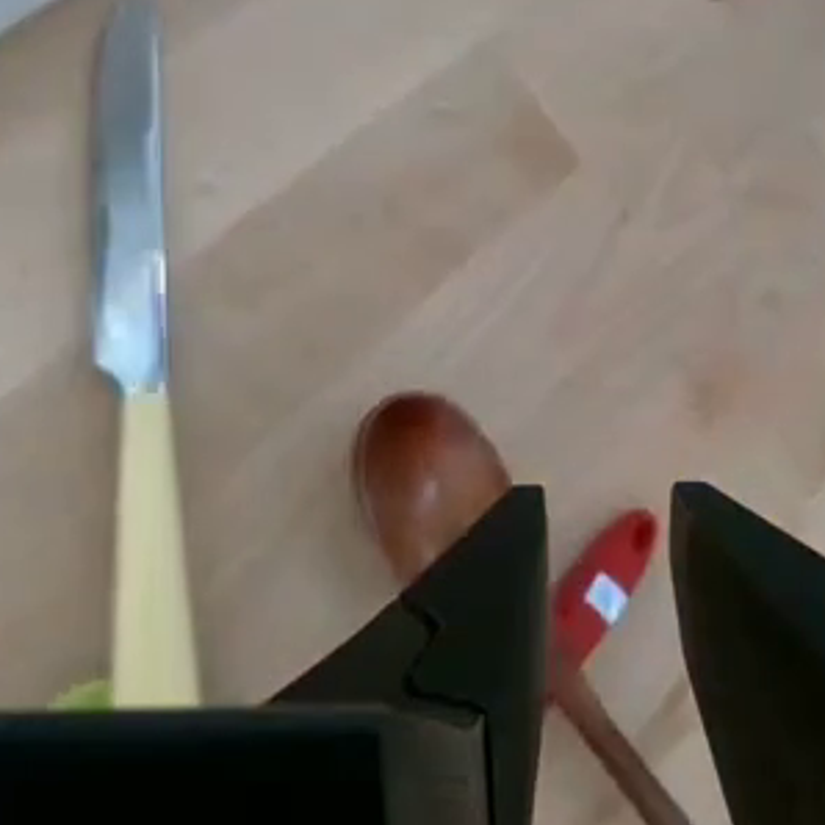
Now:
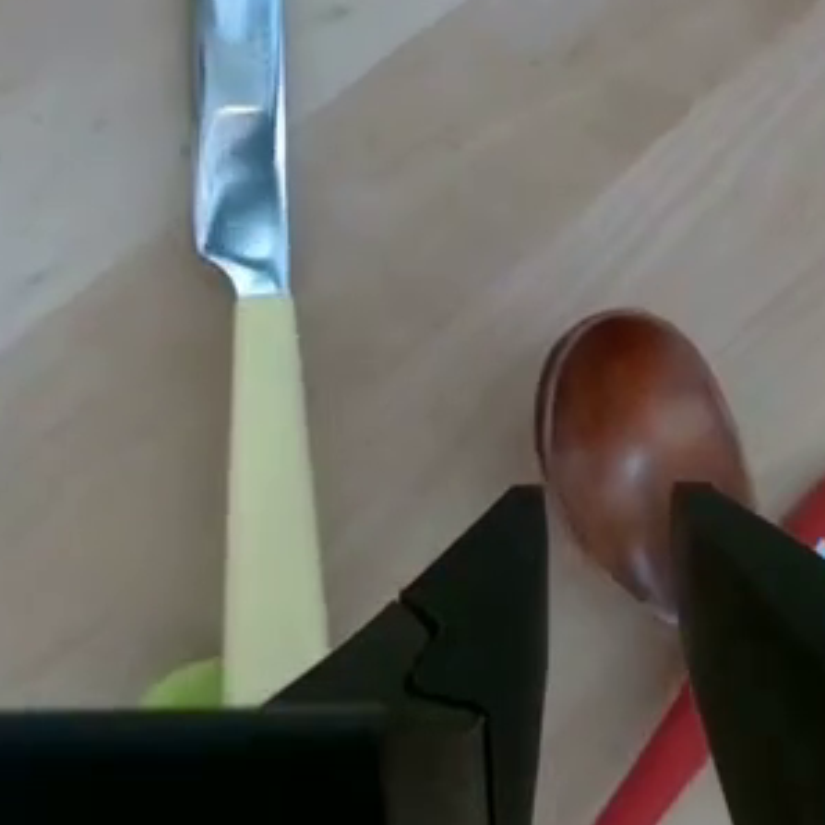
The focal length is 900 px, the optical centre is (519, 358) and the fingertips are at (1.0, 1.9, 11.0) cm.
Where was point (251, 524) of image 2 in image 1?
[135, 573]
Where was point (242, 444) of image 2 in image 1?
[126, 505]
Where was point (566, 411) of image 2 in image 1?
[373, 472]
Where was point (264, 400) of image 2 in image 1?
[145, 475]
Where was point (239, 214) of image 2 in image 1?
[127, 336]
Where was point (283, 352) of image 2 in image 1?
[161, 438]
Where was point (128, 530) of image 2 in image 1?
[35, 581]
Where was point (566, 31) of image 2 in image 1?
[381, 193]
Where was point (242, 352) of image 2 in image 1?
[128, 439]
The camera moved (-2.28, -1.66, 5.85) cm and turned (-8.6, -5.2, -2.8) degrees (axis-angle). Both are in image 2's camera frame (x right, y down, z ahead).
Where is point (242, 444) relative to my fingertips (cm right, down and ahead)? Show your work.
Same point in image 1: (126, 505)
Lens distortion: small
Corrected for the turn = (126, 505) rotated by (8.6, 5.2, 2.8) degrees = (221, 349)
Disparity in y = 349 - 444 = -95 px
Pixels from centre = 349 - 358 = -9 px
Depth = (focal length * move down - pixels from centre * move ahead) / disparity = (900 * (-1.66) - (-9) * 5.85) / (-95) = (-1494 - (-52.65)) / (-95) = -1441.35 / (-95) = 15.2 cm
Right of the camera = (x - centre x) * depth / focal length = (242 - 519) * 15.2 / 900 = -4.7 cm
Down from the camera = (y - centre y) * depth / focal length = (444 - 358) * 15.2 / 900 = 1.5 cm
Offset = (right, down, depth) - fingertips = (-4.7, 1.5, 15.2) - (1.0, 1.9, 11.0) = (-5.7, -0.4, 4.2) cm
Between the fingers? no
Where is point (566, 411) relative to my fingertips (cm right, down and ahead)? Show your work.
Same point in image 1: (373, 472)
Lens distortion: small
Corrected for the turn = (373, 472) rotated by (8.6, 5.2, 2.8) degrees = (455, 331)
Disparity in x = 455 - 566 = -111 px
Pixels from centre = 455 - 519 = -64 px
Depth = (focal length * move right - pixels from centre * move ahead) / disparity = (900 * (-2.28) - (-64) * 5.85) / (-111) = (-2052 - (-374.4)) / (-111) = -1677.6 / (-111) = 15.1 cm
Right of the camera = (x - centre x) * depth / focal length = (566 - 519) * 15.1 / 900 = 0.8 cm
Down from the camera = (y - centre y) * depth / focal length = (411 - 358) * 15.1 / 900 = 0.9 cm
Offset = (right, down, depth) - fingertips = (0.8, 0.9, 15.1) - (1.0, 1.9, 11.0) = (-0.2, -1.0, 4.1) cm
Between the fingers? no
